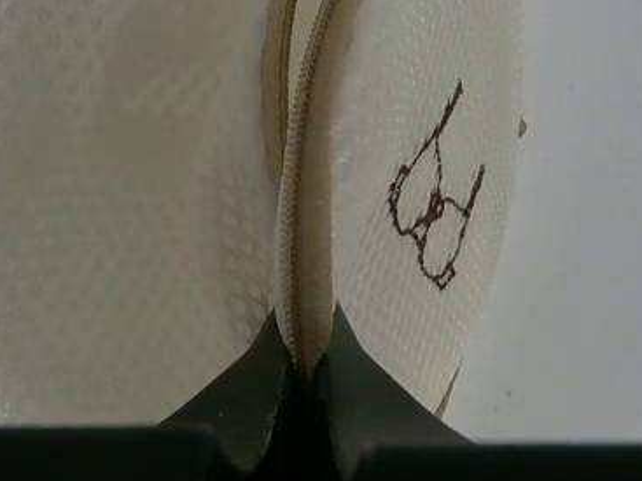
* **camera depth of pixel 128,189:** 152 millimeters
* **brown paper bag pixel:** not visible
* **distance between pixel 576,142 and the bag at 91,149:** 195 millimeters
